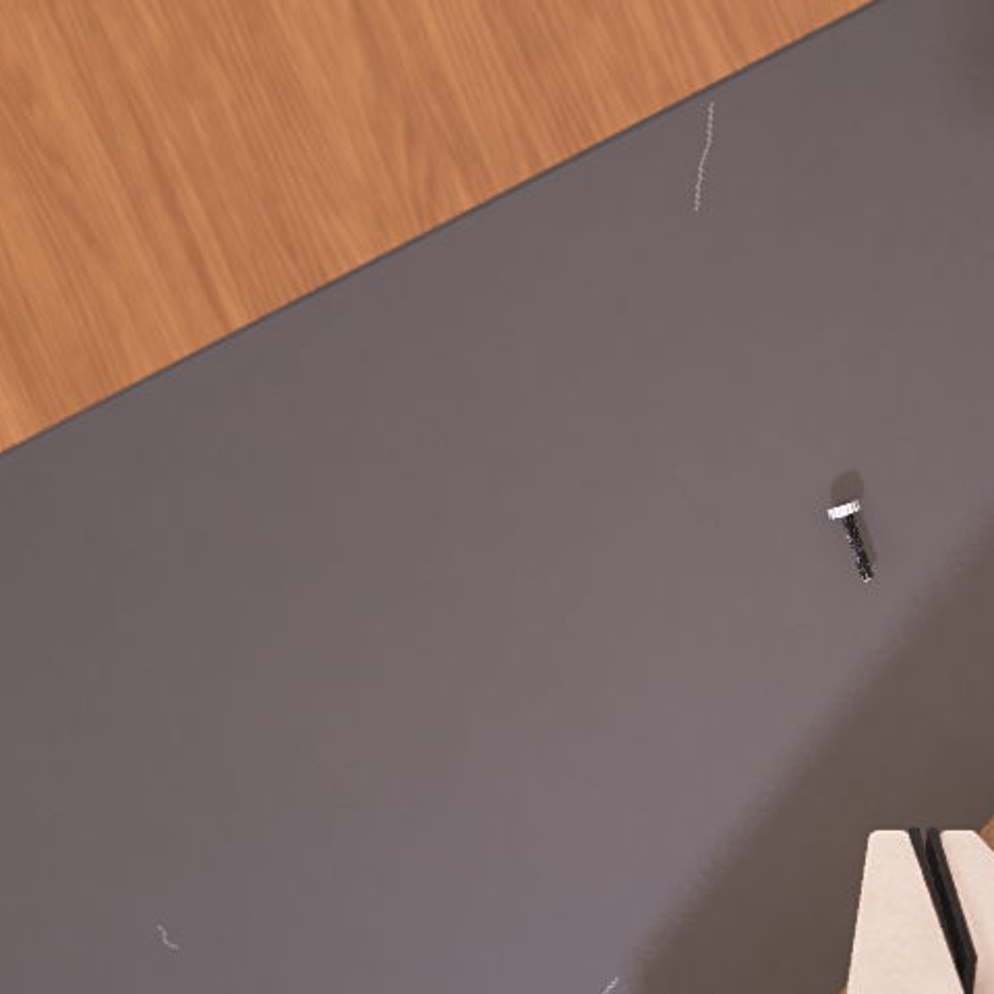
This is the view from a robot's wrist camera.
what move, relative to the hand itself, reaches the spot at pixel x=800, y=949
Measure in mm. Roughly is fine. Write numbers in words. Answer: one millimetre to the left, one hundred five millimetres down, ninety-three millimetres forward
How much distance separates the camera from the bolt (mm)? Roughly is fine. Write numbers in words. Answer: two hundred forty-four millimetres
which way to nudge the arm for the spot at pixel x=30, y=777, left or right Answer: left
